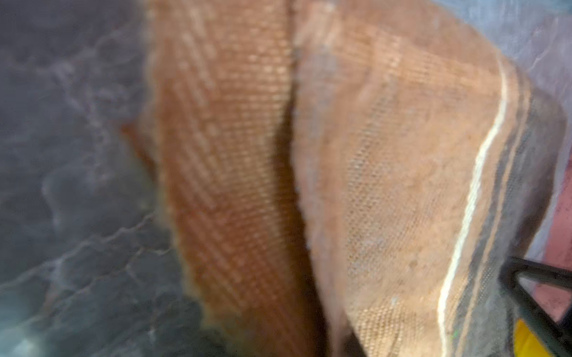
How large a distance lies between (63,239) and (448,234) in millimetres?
131

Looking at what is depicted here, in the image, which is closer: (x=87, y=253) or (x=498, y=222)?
(x=87, y=253)

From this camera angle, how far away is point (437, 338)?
113 mm

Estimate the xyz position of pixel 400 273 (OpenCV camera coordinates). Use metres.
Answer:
(0.044, 0.035, 0.091)

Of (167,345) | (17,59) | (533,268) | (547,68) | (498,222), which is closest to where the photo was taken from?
(17,59)

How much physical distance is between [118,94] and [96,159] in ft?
0.054

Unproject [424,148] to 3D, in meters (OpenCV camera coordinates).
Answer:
(0.046, -0.009, 0.077)

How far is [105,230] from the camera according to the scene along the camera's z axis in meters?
0.067

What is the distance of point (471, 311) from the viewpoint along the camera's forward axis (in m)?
0.131

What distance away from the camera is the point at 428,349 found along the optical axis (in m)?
0.110

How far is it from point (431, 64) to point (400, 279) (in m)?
0.073

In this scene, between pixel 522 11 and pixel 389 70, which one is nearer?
pixel 389 70

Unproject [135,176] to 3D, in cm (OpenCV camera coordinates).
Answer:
(-4.1, -0.1, 6.8)

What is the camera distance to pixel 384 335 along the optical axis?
0.094 meters

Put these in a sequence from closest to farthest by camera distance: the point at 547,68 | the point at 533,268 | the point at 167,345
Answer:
the point at 167,345
the point at 533,268
the point at 547,68

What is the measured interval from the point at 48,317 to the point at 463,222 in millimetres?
145

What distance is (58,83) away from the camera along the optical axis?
0.057 m

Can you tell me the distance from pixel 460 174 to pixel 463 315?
8.5 centimetres

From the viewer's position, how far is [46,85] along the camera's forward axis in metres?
0.056

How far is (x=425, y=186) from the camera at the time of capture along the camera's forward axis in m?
0.083

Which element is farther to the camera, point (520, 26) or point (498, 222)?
point (520, 26)

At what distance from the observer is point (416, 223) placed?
8.7cm

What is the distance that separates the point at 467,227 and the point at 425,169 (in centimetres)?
5.1
